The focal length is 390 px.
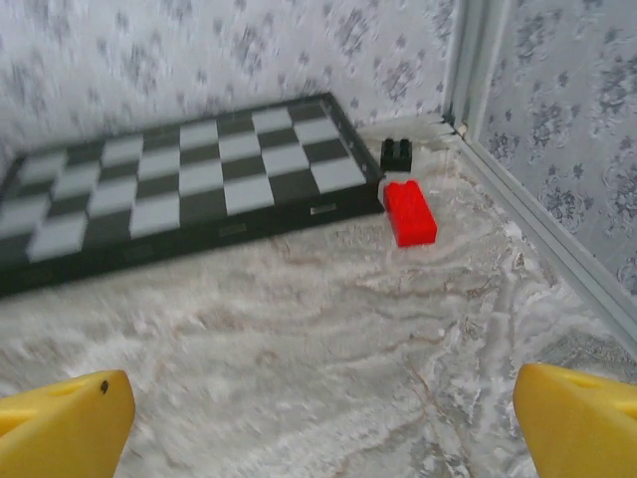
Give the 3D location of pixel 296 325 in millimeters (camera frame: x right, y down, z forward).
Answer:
(-18, 63, 287)

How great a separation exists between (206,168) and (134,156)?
0.087m

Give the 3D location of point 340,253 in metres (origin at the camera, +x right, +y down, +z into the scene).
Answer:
(0.018, 0.012, 0.333)

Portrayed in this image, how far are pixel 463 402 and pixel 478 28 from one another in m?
0.401

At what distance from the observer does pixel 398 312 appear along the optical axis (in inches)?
11.31

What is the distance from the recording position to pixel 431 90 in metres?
0.502

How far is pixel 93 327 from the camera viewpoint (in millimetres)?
300

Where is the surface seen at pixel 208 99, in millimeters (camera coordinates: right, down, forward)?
(-128, -161, 444)

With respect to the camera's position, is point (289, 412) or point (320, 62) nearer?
point (289, 412)

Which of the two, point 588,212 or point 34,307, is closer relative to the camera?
point 34,307

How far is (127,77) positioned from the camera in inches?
16.09

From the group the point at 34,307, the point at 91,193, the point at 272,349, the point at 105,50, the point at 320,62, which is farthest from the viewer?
the point at 320,62

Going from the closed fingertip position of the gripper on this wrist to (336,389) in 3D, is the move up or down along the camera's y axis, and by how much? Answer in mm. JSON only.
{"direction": "down", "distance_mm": 62}

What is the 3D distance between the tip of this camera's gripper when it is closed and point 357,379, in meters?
0.172

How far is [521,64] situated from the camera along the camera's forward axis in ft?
1.337

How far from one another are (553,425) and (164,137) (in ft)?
1.396

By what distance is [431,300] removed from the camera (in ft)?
0.961

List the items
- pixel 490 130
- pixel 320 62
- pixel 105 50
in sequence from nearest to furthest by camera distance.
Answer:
pixel 105 50 → pixel 320 62 → pixel 490 130

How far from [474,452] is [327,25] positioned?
41.5cm

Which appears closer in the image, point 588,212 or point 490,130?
point 588,212

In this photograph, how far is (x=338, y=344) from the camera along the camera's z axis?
0.273 meters

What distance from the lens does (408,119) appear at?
0.508m

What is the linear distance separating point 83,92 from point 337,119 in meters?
0.272

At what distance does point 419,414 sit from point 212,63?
1.288ft

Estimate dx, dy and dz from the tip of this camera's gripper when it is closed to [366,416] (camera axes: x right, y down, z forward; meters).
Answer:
(0.028, 0.073, 0.144)

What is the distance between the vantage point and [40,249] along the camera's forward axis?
1.012 feet

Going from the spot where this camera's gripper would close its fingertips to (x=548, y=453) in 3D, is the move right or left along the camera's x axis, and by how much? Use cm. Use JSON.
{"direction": "right", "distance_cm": 4.8}
